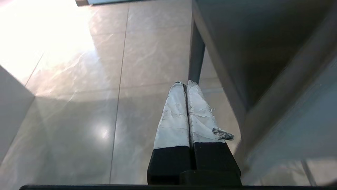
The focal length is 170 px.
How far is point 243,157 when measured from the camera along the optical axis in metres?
0.230

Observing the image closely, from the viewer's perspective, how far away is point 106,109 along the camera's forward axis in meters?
0.954

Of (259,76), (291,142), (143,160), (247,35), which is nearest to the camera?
(291,142)

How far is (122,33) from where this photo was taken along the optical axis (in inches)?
56.20

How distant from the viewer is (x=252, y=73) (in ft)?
0.881

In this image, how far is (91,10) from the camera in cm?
170.5

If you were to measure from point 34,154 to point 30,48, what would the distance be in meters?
0.963

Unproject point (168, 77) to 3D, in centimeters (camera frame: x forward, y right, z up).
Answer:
(109.5, -0.1, 11.8)

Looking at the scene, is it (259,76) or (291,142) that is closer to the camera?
(291,142)

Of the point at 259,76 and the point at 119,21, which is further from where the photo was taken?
the point at 119,21

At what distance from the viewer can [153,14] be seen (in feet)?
5.244

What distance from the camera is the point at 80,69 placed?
3.837 feet

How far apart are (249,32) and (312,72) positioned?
266mm

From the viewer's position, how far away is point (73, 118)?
0.926 m

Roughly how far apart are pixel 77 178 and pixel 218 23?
31.76 inches

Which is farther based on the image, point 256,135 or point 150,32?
point 150,32

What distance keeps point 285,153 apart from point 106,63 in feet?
3.894

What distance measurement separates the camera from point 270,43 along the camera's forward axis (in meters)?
0.316

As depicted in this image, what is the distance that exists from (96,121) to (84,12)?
1.330m

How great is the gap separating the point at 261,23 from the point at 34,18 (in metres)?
2.071

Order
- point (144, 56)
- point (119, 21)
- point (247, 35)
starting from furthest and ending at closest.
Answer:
point (119, 21), point (144, 56), point (247, 35)

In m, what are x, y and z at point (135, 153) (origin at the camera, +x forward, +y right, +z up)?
(0.796, -0.156, -0.268)

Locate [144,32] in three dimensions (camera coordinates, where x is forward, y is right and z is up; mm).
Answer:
(1425, -203, 530)
